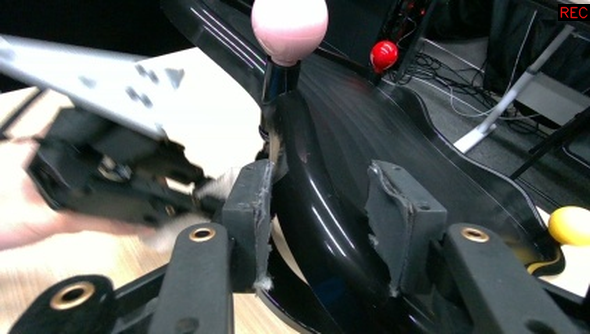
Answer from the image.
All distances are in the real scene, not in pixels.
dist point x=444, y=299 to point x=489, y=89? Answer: Approx. 2.17 metres.
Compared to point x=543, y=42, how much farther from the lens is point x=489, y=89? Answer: Approx. 0.31 metres.
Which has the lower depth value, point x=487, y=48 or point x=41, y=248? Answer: Point x=41, y=248.
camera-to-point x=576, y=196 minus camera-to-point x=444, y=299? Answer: Approx. 1.33 metres.
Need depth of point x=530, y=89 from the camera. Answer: Approx. 1.34 metres.
